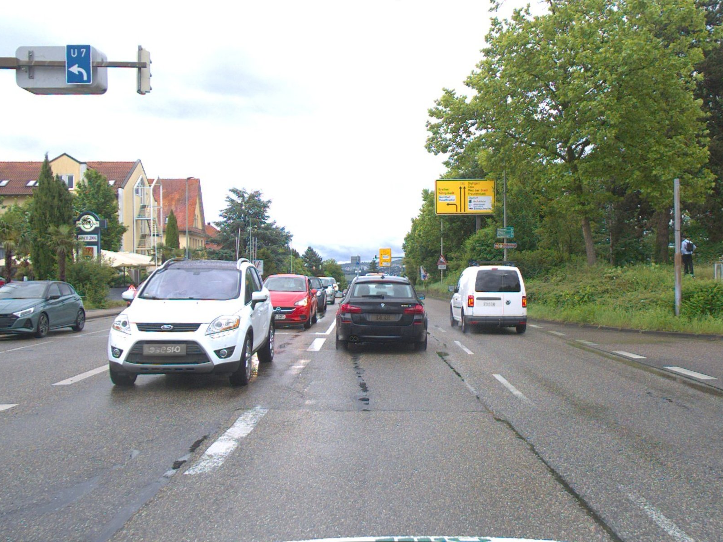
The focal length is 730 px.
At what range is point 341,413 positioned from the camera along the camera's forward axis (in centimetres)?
818

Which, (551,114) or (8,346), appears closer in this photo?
(8,346)

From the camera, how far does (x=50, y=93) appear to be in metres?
15.3

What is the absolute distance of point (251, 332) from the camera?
33.2ft

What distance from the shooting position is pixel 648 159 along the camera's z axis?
87.8 feet

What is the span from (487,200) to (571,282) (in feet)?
54.7

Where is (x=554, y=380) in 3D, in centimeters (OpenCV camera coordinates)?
(283, 153, 1061)

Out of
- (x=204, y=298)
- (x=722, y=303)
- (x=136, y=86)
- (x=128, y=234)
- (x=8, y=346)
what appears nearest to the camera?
(x=204, y=298)

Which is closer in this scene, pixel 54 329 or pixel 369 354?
pixel 369 354

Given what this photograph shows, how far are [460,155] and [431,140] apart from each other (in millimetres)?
1423

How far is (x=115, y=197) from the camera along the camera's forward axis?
232 feet

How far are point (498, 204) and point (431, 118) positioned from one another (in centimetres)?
842

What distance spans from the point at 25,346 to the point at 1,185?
69.5 meters

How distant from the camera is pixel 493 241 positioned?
3802 centimetres

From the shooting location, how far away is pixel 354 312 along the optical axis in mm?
13555

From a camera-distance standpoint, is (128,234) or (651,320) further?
(128,234)

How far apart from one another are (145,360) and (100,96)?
816 cm

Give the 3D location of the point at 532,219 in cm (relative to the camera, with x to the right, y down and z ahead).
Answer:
(882, -253, 3727)

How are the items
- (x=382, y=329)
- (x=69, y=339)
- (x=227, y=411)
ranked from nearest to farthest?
(x=227, y=411) < (x=382, y=329) < (x=69, y=339)

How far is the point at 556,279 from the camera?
92.0 feet

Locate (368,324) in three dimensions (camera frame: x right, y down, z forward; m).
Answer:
(0.13, 0.96, 13.53)

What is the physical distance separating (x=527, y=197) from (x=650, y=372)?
2764cm

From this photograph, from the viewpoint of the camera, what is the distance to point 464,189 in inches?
1694
